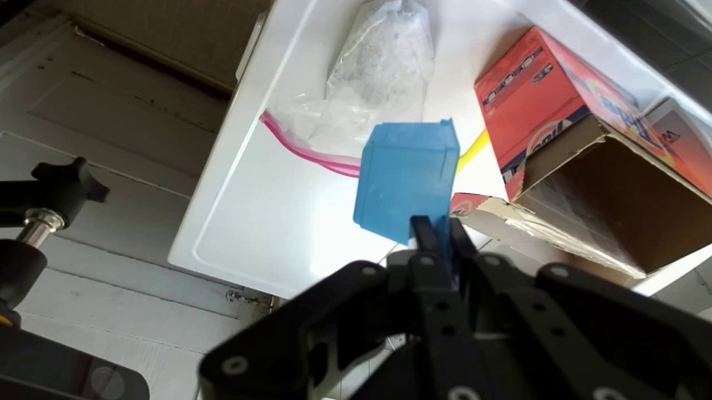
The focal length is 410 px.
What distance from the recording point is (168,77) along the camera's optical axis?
1505mm

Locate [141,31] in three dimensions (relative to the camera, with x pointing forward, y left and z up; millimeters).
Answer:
(1398, 747, 584)

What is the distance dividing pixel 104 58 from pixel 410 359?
1.647 metres

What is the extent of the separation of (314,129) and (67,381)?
0.440 metres

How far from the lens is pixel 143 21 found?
54.17 inches

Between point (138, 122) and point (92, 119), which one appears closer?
point (92, 119)

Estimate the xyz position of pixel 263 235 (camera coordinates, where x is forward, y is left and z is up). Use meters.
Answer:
(0.747, 0.176, -0.062)

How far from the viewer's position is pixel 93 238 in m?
0.977

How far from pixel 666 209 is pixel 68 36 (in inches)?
66.11

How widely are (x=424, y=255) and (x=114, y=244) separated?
3.504 feet

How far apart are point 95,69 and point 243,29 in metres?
0.494

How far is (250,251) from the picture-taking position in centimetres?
78.0

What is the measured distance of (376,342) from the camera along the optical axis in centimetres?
12.3

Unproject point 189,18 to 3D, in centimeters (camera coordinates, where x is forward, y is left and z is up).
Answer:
(137.0, 56.8, 61.5)

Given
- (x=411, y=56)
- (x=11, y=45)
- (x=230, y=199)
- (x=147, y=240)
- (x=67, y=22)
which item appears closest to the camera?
(x=411, y=56)

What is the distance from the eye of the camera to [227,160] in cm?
61.8

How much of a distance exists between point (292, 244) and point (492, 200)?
449mm

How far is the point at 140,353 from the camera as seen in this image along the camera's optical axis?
34.27 inches

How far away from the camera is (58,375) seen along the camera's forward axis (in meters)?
0.194

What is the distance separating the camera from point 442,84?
543 millimetres

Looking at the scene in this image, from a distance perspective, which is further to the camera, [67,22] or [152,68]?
[152,68]

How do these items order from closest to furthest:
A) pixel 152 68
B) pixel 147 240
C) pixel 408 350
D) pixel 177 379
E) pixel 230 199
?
pixel 408 350
pixel 230 199
pixel 177 379
pixel 147 240
pixel 152 68
